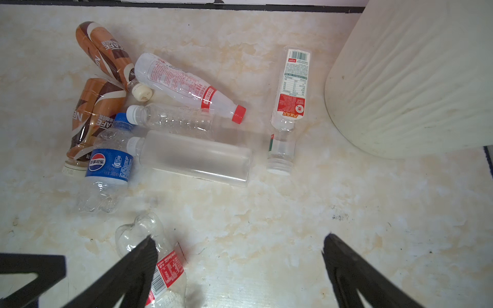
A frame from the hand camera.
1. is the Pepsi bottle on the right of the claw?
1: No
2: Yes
1
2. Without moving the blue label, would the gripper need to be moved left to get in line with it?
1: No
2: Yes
2
